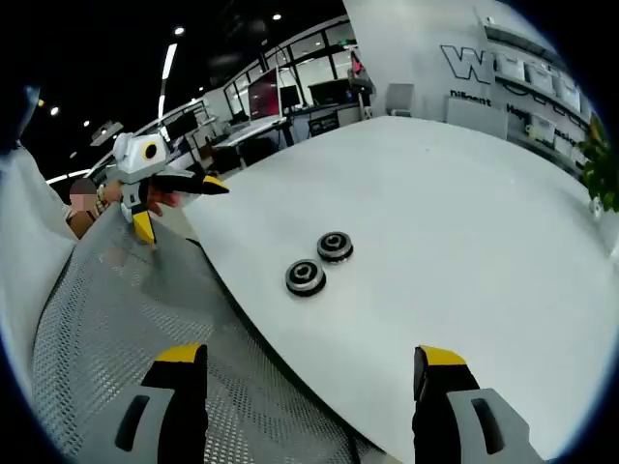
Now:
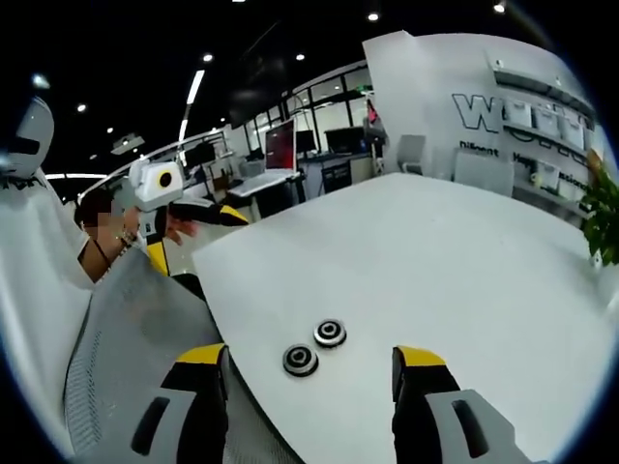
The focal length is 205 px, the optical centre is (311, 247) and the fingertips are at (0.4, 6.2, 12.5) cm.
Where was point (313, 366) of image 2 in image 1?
[320, 282]
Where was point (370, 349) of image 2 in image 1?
[379, 268]
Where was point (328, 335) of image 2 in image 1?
[333, 247]
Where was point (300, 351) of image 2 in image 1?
[304, 266]
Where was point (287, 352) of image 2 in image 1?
[290, 269]
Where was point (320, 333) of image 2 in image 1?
[324, 245]
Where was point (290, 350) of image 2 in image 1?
[293, 267]
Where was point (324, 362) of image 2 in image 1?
[331, 278]
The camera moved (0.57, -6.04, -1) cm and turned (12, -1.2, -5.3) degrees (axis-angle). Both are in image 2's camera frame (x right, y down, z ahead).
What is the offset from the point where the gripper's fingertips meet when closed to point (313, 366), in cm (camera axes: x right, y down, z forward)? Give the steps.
In image 1: (320, 282)
Lens distortion: too large to triangulate
Estimated depth ≈ 21.8 cm
Right of the camera ≈ 0.3 cm
Down from the camera ≈ 14.5 cm
From the fingertips = (right, down, depth) − fingertips = (0.3, 14.5, 21.8) − (0.4, 6.2, 12.5) = (-0.1, 8.3, 9.3) cm
Would closing now pinch that exact spot? no
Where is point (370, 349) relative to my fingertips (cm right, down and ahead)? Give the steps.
In image 1: (379, 268)
Lens distortion: too large to triangulate
Estimated depth ≈ 23.7 cm
Right of the camera ≈ 7.8 cm
Down from the camera ≈ 13.4 cm
From the fingertips = (right, down, depth) − fingertips = (7.8, 13.4, 23.7) − (0.4, 6.2, 12.5) = (7.4, 7.2, 11.2) cm
Would closing now pinch that exact spot? no
